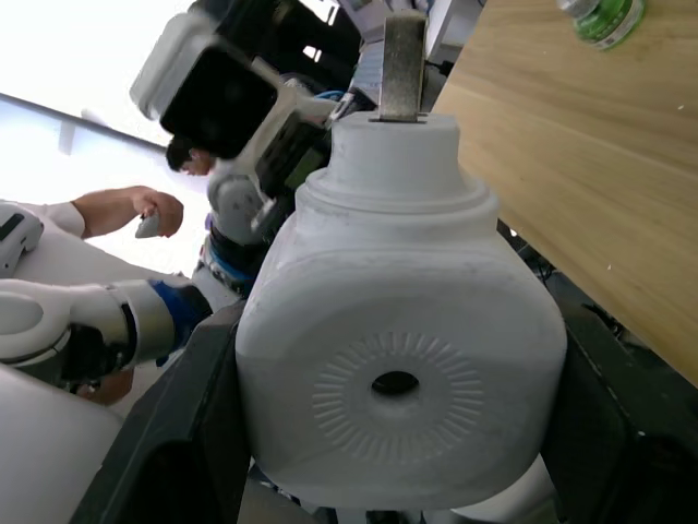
Q: Which one is less deep in the scene, point (650, 236) or point (424, 469)?
A. point (650, 236)
B. point (424, 469)
A: B
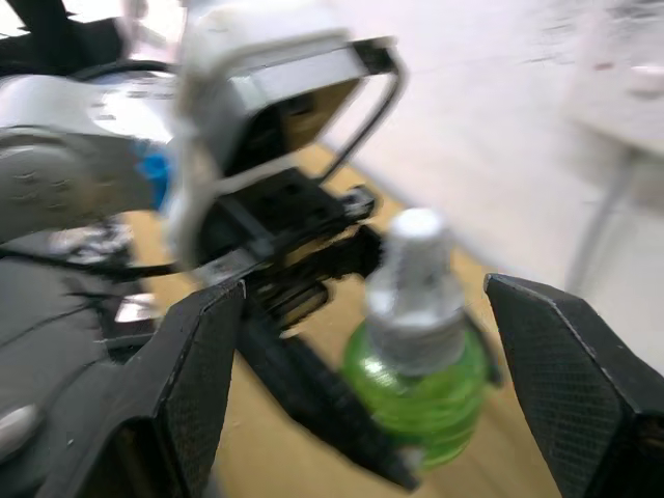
Q: Which one is less deep in the scene, point (101, 192) or point (230, 247)?
A. point (230, 247)
B. point (101, 192)
A: A
